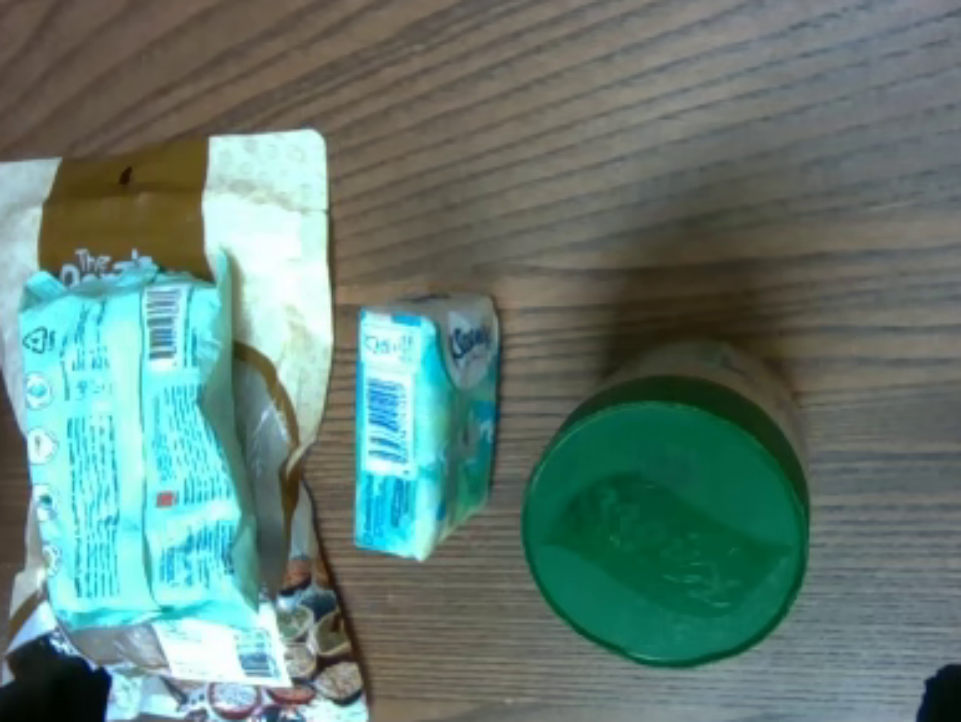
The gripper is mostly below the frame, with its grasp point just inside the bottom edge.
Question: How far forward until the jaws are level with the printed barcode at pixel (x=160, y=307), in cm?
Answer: about 18.4 centimetres

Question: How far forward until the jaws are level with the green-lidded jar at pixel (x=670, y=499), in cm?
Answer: about 8.3 centimetres

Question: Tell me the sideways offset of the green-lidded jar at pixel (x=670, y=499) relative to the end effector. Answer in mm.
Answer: 30 millimetres right

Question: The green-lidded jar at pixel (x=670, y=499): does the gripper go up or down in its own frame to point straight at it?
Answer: down

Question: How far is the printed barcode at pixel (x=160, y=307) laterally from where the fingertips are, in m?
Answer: 0.125 metres left

